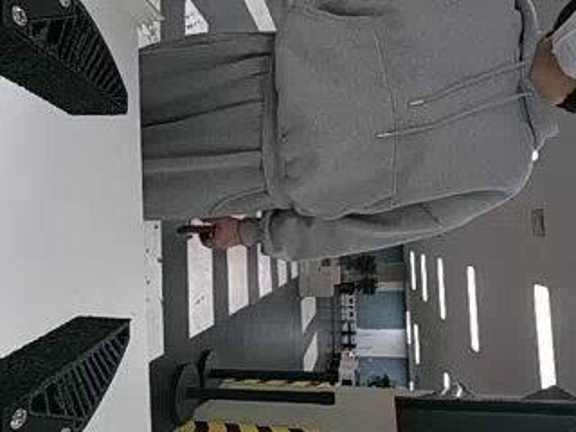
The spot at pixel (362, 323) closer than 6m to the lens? No
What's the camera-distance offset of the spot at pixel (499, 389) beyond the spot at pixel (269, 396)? The spot at pixel (499, 389) sits 2.83m further back.
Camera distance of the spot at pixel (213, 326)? About 2.80m.
